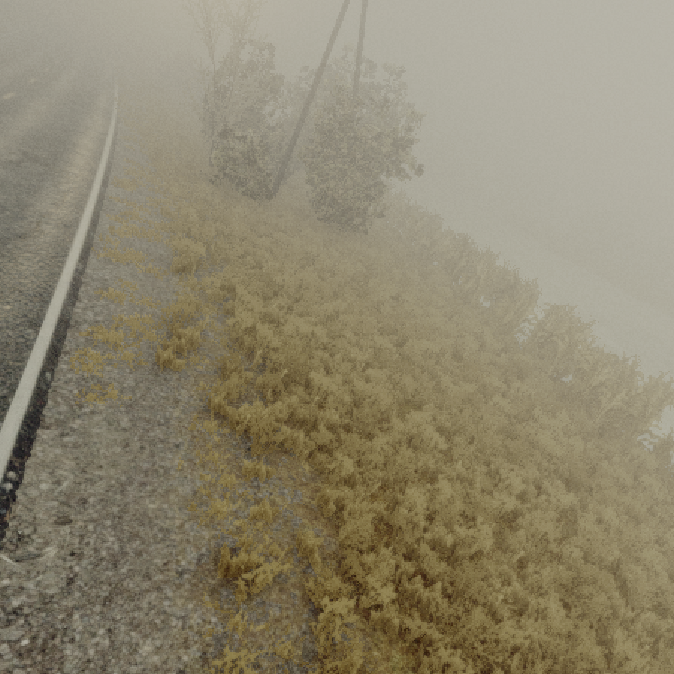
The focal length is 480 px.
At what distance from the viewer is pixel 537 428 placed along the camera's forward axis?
426 inches

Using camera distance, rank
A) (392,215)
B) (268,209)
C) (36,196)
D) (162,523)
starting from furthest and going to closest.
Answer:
(392,215)
(268,209)
(36,196)
(162,523)

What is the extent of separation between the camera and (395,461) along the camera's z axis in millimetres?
7893

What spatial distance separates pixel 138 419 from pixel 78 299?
343cm

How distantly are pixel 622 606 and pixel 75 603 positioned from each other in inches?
279

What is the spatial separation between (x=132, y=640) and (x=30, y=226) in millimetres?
9354

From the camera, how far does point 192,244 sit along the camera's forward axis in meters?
12.0

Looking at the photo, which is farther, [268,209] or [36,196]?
[268,209]

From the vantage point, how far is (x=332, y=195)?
1952cm

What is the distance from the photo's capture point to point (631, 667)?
5.55m

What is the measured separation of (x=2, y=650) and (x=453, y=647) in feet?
14.6

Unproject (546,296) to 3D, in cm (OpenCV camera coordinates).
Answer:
(1291, -247, 2847)

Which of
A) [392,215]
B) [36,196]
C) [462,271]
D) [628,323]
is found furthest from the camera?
[628,323]

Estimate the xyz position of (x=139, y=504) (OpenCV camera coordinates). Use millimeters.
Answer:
(-2300, 1976, 5813)

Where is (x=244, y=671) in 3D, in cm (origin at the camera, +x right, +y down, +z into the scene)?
(-81, 298, 430)

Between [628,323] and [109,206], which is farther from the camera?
[628,323]

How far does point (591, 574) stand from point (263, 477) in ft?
16.7

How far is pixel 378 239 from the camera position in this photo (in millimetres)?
21994

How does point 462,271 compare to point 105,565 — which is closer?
point 105,565

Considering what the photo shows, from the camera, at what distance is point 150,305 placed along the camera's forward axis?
32.7 feet

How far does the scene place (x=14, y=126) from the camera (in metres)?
16.8

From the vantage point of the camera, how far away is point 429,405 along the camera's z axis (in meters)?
10.3
